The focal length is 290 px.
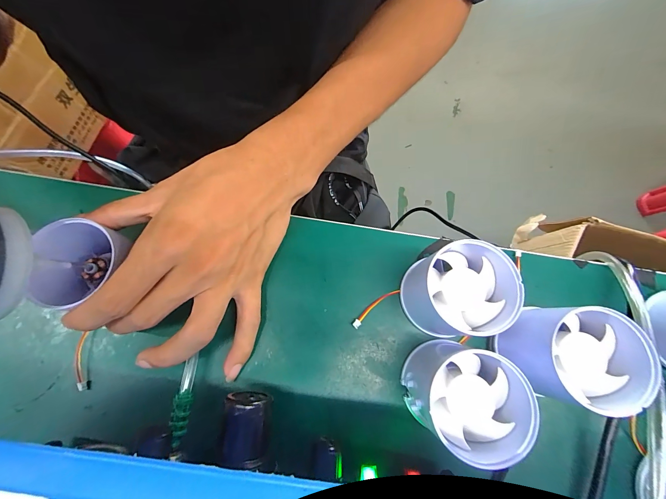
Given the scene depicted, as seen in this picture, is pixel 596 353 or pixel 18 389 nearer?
pixel 596 353

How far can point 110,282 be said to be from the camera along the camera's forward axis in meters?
0.148

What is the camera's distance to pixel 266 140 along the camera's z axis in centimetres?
19.1

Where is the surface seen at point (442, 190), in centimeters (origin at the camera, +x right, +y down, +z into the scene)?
(38.2, -20.7, 100.8)

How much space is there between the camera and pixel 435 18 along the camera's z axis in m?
0.220

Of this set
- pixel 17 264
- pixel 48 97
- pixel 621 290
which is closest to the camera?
pixel 17 264

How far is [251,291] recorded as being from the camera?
190mm

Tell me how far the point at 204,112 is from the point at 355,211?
0.208 metres

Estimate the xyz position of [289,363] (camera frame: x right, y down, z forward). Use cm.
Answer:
(-2.9, 7.7, 19.3)

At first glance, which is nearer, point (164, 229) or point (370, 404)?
point (164, 229)

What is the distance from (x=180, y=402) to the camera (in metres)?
0.165

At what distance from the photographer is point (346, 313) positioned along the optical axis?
0.204 m

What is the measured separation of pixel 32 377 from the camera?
0.190 meters

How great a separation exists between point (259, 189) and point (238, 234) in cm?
3.2

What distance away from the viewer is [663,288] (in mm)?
202

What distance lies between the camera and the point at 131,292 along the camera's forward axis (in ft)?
0.490

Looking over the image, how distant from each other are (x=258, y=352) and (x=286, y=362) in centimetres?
2.0

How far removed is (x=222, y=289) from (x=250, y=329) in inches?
1.32

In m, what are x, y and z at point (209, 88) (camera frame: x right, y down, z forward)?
(-0.105, -0.136, 0.242)

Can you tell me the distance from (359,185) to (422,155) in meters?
0.766

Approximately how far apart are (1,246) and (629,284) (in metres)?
0.336

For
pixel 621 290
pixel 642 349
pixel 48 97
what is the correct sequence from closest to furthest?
pixel 642 349 → pixel 621 290 → pixel 48 97

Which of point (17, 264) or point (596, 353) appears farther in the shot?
point (596, 353)
